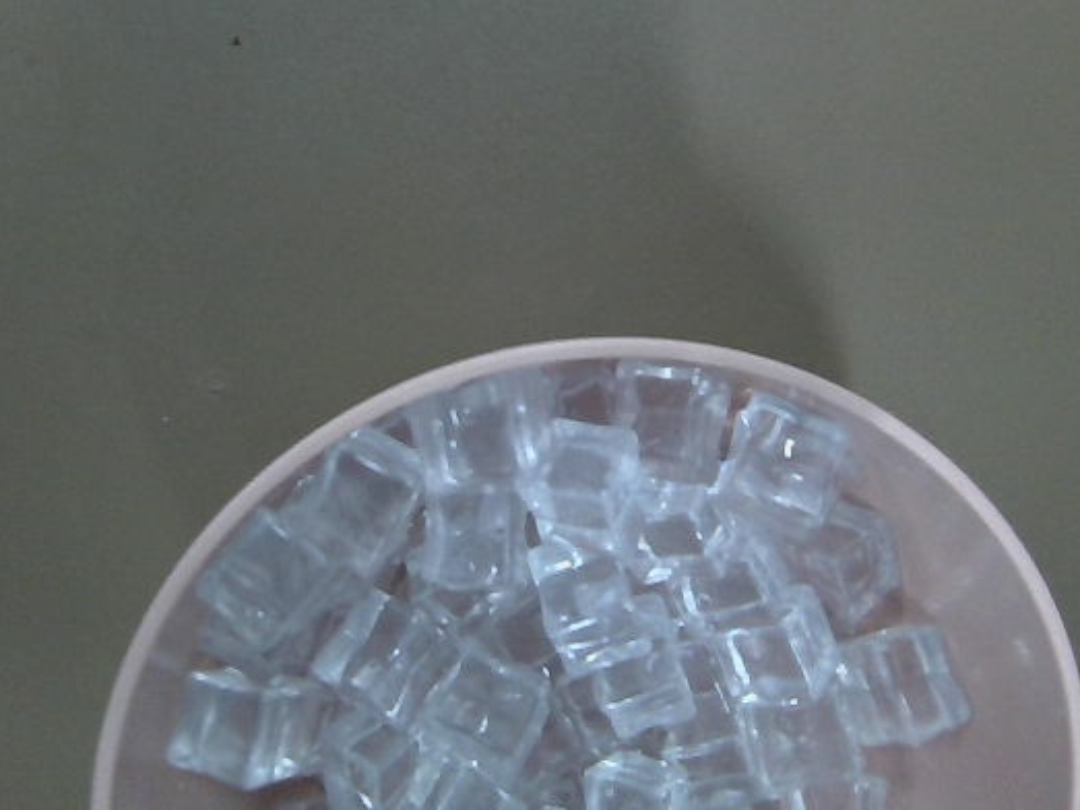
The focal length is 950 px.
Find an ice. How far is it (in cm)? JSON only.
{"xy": [901, 695], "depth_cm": 22.3}
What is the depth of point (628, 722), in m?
0.220
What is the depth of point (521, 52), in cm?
26.1
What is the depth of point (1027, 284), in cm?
27.9
